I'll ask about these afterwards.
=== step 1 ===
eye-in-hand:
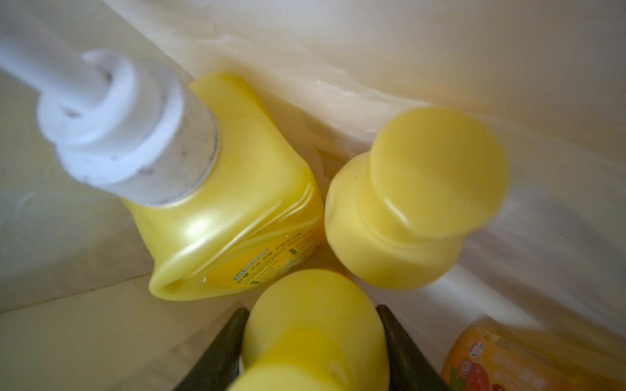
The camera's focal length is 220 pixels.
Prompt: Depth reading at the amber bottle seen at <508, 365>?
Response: About 16.7 centimeters.

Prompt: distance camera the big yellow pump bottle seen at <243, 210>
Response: About 7.3 centimeters.

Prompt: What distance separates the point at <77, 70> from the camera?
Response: About 4.2 centimeters.

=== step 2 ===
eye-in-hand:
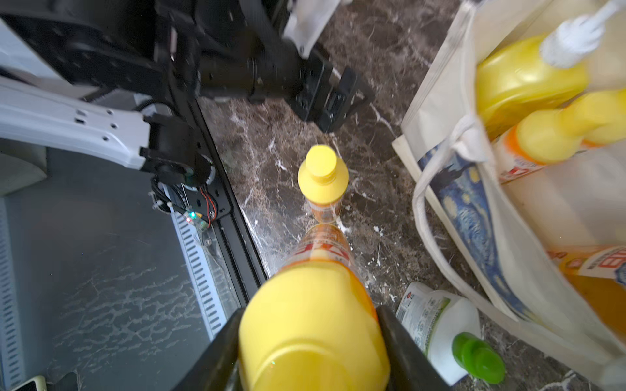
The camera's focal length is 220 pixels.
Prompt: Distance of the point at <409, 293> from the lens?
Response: About 35.6 centimeters.

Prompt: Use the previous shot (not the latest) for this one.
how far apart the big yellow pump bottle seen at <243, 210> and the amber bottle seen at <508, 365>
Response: About 22.8 centimeters.

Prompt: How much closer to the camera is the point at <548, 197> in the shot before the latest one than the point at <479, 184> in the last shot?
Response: 17.5 centimeters.

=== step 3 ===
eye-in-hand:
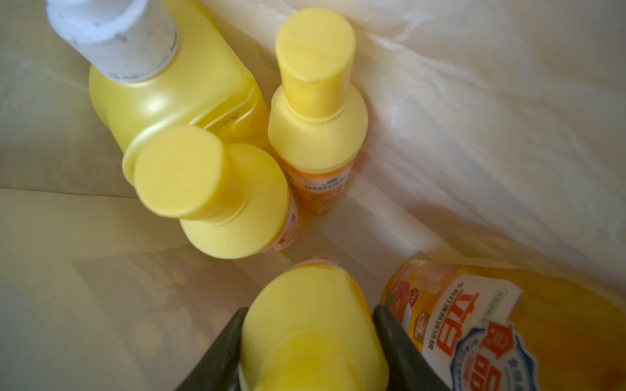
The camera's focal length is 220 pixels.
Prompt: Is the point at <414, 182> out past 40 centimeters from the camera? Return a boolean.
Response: False

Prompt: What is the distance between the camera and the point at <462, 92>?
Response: About 8.2 centimeters.

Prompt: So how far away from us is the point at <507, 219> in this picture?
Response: About 11.7 centimeters.

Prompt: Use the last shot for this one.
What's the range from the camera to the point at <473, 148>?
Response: About 9.5 centimeters.

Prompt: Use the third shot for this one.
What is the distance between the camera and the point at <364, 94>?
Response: About 11.6 centimeters.

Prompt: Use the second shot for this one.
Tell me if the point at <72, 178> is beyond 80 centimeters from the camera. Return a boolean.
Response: False

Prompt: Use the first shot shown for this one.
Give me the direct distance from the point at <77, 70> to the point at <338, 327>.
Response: About 8.3 centimeters.

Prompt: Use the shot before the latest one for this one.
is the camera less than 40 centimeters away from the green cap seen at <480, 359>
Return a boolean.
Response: True

